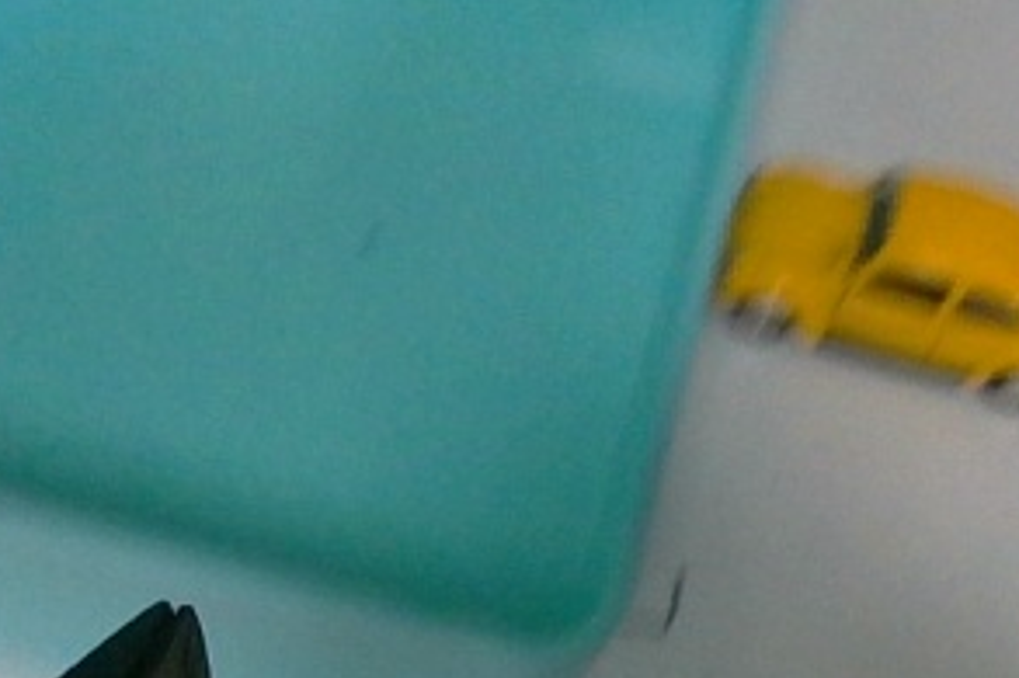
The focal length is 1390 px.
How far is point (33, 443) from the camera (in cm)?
33.5
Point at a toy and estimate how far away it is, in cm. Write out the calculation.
Pixel: (923, 269)
Edge pixels: (901, 359), (954, 179)
Apparent size = sqrt((954 - 901)**2 + (359 - 179)**2) = 188 px
Actual size ~ 4.8 cm
Distance = focal length * actual size / apparent size = 1390 * 4.8 / 188 = 35.5 cm
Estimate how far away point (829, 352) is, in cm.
38.7
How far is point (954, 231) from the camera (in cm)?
34.3
